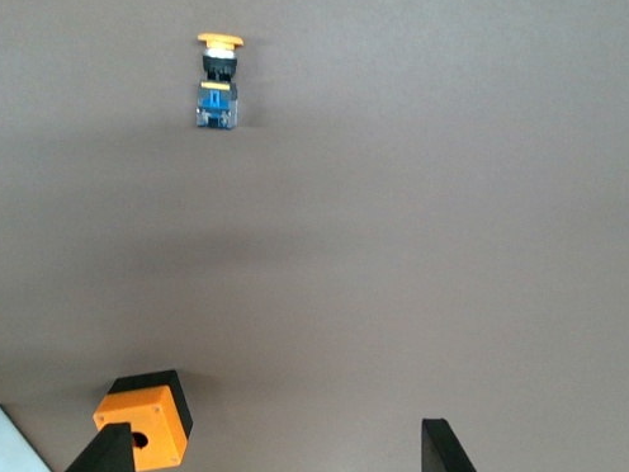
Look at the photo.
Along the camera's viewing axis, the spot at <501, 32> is 44 centimetres out.
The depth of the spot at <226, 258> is 50 centimetres.
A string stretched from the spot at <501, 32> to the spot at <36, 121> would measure 44 centimetres.
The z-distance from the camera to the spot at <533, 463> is 58 centimetres.
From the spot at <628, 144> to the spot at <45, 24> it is 55 centimetres.
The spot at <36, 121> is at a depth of 46 centimetres.
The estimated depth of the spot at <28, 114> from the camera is 46 centimetres.
